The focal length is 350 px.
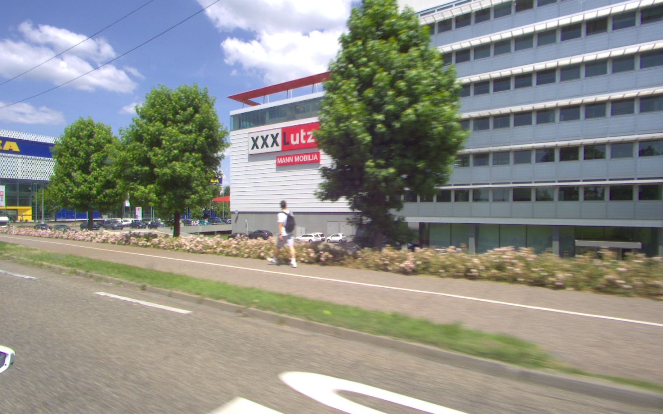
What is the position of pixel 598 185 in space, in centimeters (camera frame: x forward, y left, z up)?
(3003, -2244, 177)

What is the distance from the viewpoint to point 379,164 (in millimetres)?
9026

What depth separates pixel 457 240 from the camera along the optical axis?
125 ft

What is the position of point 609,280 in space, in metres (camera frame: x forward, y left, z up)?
(6.17, -4.83, -1.24)

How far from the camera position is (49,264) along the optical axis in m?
10.5

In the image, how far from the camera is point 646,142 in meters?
29.3

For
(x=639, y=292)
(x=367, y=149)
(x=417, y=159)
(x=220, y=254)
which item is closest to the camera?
(x=639, y=292)

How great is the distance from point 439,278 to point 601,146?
31000 mm

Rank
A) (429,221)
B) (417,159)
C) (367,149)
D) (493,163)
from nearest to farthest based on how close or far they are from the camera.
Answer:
(367,149), (417,159), (493,163), (429,221)

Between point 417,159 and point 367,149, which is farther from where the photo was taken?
point 417,159

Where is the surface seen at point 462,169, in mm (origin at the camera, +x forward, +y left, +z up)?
(36060, -13292, 3603)

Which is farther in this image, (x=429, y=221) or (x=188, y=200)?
(x=429, y=221)

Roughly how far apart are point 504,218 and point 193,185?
29056 mm

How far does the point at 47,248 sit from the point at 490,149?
3359 cm

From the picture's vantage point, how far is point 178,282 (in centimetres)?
722

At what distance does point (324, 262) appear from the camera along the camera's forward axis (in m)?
10.1

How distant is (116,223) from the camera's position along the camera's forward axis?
74.1 meters

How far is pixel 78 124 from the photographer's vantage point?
2473 centimetres

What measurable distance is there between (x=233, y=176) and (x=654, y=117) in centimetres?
6840

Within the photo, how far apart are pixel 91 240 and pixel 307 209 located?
155 ft

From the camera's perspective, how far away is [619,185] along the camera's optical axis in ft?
96.7

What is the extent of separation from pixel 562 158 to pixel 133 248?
111ft

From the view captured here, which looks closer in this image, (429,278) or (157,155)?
(429,278)
